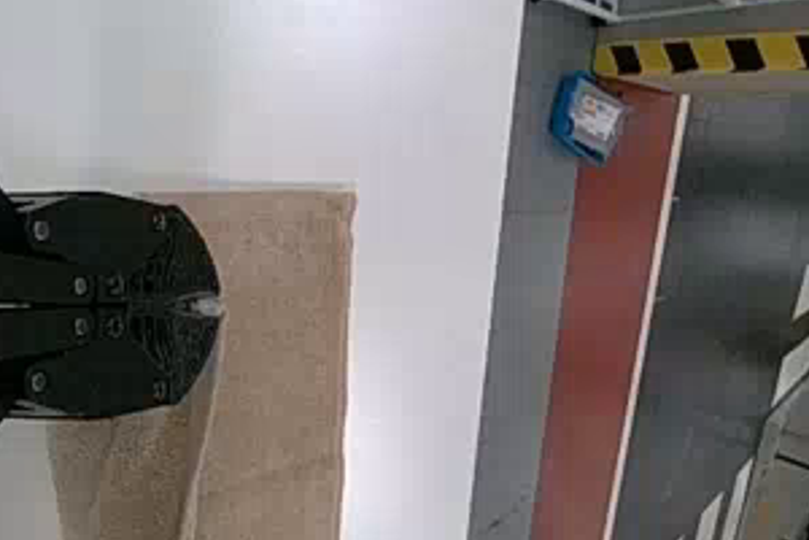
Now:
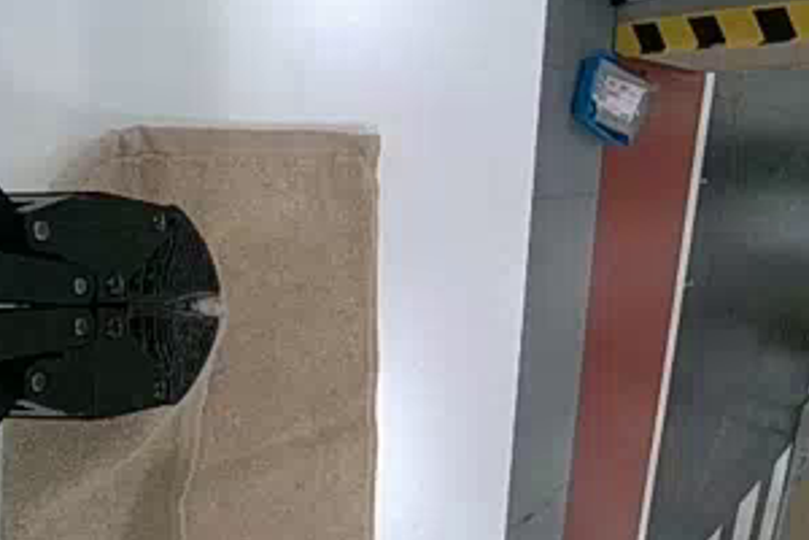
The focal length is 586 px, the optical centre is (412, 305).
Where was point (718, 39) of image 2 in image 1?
[692, 65]
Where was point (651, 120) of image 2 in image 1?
[626, 138]
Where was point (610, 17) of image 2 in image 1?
[589, 39]
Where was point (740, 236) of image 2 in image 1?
[709, 253]
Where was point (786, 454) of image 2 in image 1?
[748, 466]
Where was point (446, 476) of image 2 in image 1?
[410, 490]
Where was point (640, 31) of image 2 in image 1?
[618, 52]
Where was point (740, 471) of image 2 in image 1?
[703, 481]
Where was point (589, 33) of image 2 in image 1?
[567, 55]
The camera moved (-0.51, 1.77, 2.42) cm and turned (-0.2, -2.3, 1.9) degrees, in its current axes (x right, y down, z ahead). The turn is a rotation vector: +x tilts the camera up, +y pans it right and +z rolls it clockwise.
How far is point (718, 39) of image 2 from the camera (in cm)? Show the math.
In image 1: (692, 65)
Lens distortion: small
Corrected for the turn = (692, 65) rotated by (0.2, 2.3, -1.9) degrees = (714, 48)
Disparity in y = 48 - 39 = 9 px, too small to triangulate
Estimated depth ≈ 178.5 cm
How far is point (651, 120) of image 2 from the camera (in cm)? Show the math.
In image 1: (626, 138)
Lens distortion: small
Corrected for the turn = (626, 138) rotated by (0.2, 2.3, -1.9) degrees = (647, 126)
Disparity in y = 126 - 120 = 6 px, too small to triangulate
Estimated depth ≈ 231.9 cm
